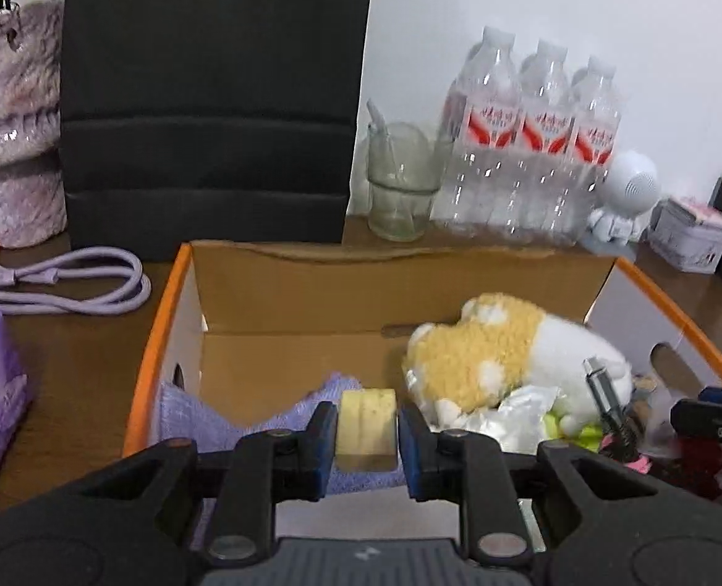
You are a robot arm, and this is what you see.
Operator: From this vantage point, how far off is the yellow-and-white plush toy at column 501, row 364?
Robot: 24.1 cm or so.
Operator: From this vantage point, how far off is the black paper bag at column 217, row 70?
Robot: 31.8 cm or so.
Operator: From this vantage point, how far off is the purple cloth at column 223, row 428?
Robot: 19.8 cm or so.
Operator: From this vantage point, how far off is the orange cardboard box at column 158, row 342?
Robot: 19.6 cm or so.
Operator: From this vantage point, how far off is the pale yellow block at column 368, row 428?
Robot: 13.0 cm or so.
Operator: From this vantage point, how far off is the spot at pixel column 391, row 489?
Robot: 17.0 cm or so.
